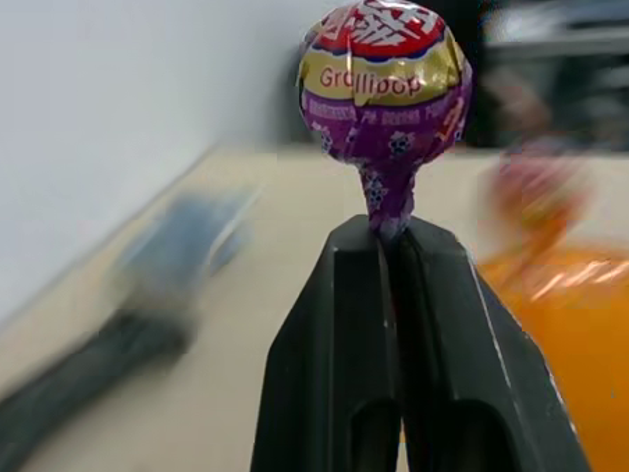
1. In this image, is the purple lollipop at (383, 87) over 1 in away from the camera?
yes
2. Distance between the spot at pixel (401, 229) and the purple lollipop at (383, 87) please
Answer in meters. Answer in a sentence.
Going straight from the spot at pixel (401, 229) to the purple lollipop at (383, 87) covers 0.023 m.
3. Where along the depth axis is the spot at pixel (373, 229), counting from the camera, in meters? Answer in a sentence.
The estimated depth of the spot at pixel (373, 229) from the camera is 0.091 m.
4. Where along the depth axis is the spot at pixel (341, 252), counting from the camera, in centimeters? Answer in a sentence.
The spot at pixel (341, 252) sits 8.1 cm from the camera.
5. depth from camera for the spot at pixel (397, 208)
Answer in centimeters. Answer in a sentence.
The range from the camera to the spot at pixel (397, 208) is 8.9 cm.
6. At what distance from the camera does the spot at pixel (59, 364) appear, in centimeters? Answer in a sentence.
The range from the camera to the spot at pixel (59, 364) is 52.7 cm.
